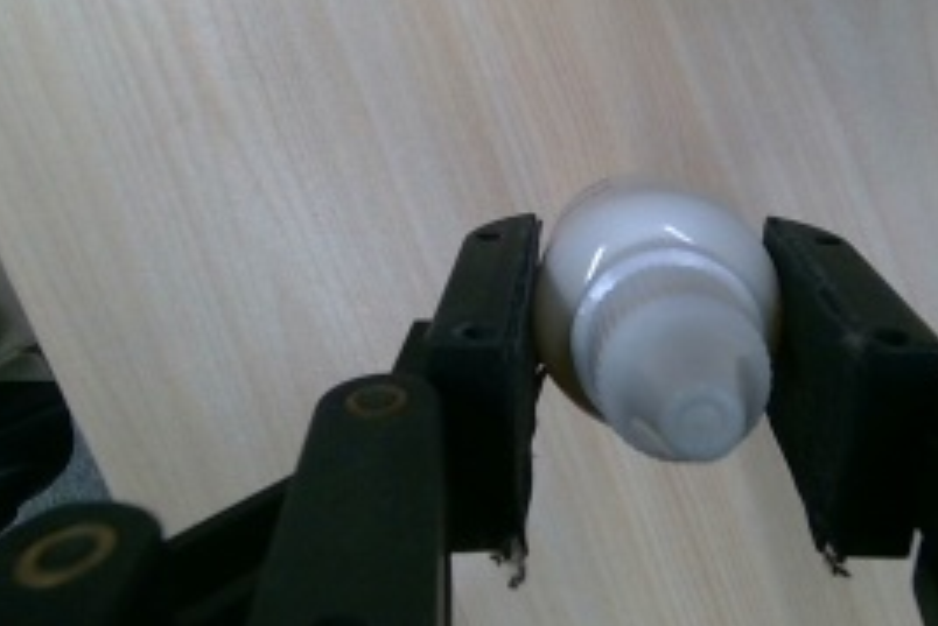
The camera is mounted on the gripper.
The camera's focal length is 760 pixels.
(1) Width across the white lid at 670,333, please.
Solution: It's about 2.2 cm across.
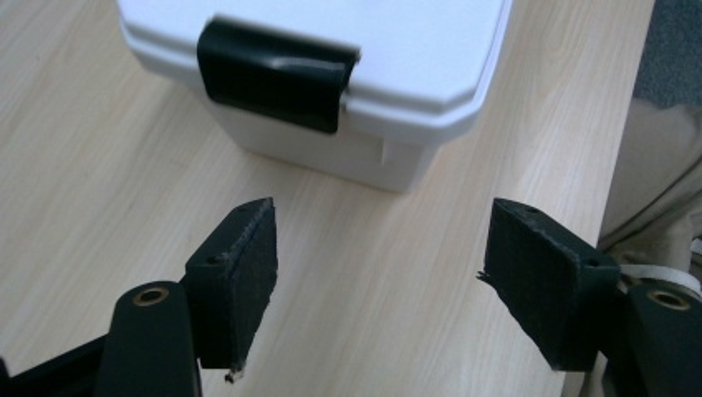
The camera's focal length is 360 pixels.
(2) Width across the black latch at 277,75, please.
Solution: It's about 3.4 cm across.
